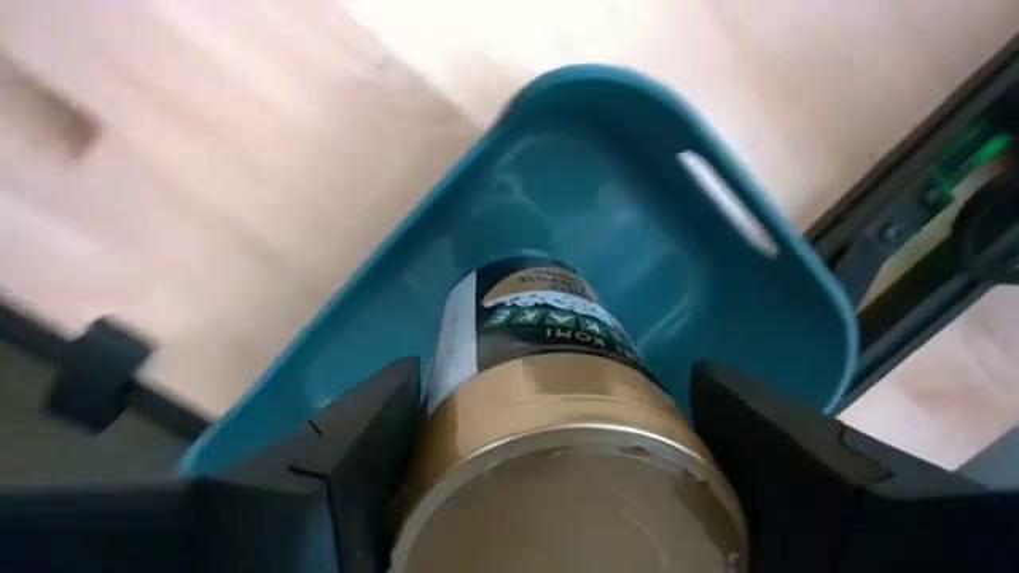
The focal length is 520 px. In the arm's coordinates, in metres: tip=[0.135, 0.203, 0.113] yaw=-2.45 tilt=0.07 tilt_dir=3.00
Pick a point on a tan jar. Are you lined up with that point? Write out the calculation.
Tan jar: at (548, 430)
Spot straight below the gripper: (564, 376)
Offset right in the image ≈ -0.008 m
Offset up in the image ≈ 0.016 m (measured in the arm's xy plane; from this camera angle, the point appears below the landing spot)
Image right, in the arm's axes = (cos(yaw), sin(yaw)) = (cos(-2.45), sin(-2.45)) = (-0.770, -0.638)
Image up, in the arm's axes = (-sin(yaw), cos(yaw)) = (0.638, -0.770)
Move = offset right × image right + offset up × image up = -0.008 × (-0.770, -0.638) + 0.016 × (0.638, -0.770) = (0.016, -0.007) m
Target = tip + move = (0.135, 0.203) + (0.016, -0.007) = (0.151, 0.196) m
Length of the move = √(0.016² + (-0.007)²) = 0.017 m
Lined up (within 0.02 m)? 0.017 < 0.02, so yes
